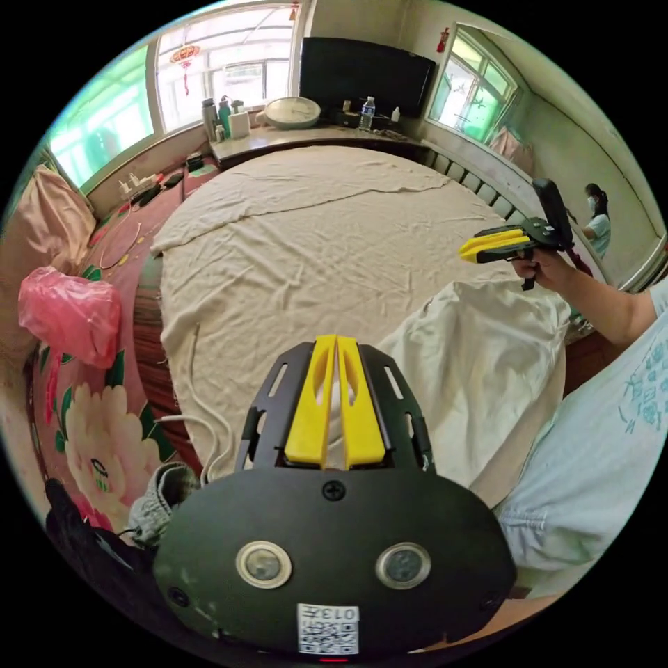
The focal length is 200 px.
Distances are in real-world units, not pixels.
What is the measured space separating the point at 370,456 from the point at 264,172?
0.777 metres

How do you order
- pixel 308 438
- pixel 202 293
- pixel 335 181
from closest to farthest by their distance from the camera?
pixel 308 438 < pixel 202 293 < pixel 335 181

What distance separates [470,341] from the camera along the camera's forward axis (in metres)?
0.297

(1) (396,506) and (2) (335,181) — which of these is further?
(2) (335,181)

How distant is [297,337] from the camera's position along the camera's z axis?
0.294 meters

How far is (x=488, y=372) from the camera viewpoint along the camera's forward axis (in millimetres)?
283

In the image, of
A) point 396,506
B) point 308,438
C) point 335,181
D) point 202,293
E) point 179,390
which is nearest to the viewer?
point 396,506

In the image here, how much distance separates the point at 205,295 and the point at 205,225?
0.744 feet

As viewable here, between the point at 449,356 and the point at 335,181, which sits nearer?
the point at 449,356

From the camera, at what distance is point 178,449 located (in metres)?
0.208

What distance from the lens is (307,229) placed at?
0.385 meters

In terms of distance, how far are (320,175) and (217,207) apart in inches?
13.13

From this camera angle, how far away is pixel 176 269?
12.34 inches

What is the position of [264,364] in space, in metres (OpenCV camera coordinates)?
(-0.106, 0.036, 0.273)

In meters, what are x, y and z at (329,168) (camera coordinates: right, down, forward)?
(-0.026, -0.589, 0.522)

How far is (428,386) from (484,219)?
2.510ft

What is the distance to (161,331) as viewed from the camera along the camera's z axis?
26.3cm

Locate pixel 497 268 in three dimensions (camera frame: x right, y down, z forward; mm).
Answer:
(469, -208, 438)

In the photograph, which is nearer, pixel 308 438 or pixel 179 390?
pixel 308 438

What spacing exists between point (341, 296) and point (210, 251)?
0.971 feet

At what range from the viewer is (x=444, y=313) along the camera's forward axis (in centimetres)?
28.7

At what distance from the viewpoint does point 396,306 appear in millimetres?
336

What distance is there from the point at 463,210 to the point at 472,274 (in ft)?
1.244
